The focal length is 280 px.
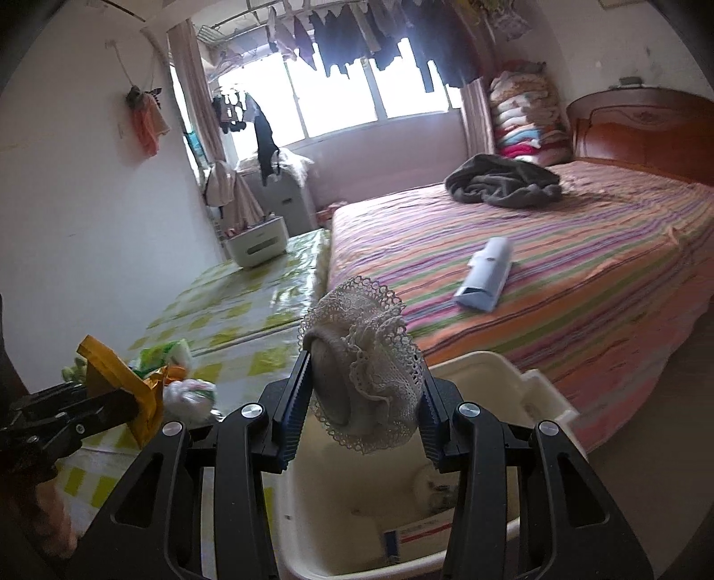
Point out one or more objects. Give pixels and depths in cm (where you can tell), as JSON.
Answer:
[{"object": "rolled lace-edged cloth", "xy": [363, 362]}, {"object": "white bin", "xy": [495, 370], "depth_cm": 22.6}, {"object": "bed", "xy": [558, 277], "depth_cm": 30.6}]

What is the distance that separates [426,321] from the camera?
314 mm

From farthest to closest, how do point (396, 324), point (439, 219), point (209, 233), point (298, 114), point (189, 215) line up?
point (298, 114)
point (209, 233)
point (189, 215)
point (439, 219)
point (396, 324)

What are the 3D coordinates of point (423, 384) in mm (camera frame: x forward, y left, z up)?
(93, -23, -33)

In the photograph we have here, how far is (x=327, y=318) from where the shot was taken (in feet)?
0.357

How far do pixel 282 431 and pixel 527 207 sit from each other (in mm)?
794

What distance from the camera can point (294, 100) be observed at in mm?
2151

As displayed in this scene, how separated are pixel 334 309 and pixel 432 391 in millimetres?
49

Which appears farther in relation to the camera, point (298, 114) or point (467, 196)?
point (298, 114)

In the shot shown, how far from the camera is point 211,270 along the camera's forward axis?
3.401 feet

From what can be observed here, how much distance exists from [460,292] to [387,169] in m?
2.510

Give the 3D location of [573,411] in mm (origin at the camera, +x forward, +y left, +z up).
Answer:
(148, -166, -92)

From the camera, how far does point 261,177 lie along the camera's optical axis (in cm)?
180.3

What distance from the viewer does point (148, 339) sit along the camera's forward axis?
541mm

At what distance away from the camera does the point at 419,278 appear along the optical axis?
1.367ft

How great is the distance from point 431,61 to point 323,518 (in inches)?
112.60

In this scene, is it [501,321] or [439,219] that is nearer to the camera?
[501,321]

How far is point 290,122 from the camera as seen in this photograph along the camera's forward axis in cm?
226.1
